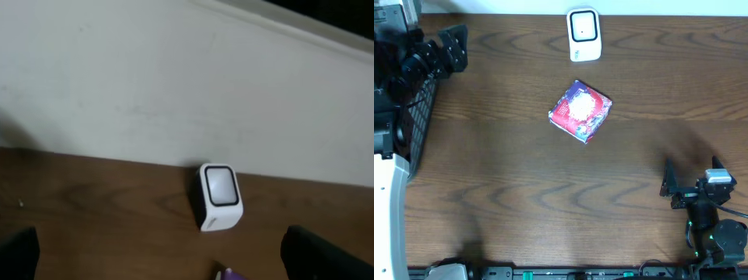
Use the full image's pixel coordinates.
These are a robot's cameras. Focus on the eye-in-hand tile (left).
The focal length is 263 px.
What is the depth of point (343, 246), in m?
0.653
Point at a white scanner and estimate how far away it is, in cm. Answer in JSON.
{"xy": [219, 196], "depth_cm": 53.4}
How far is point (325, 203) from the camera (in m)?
0.741
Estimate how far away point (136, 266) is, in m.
0.453
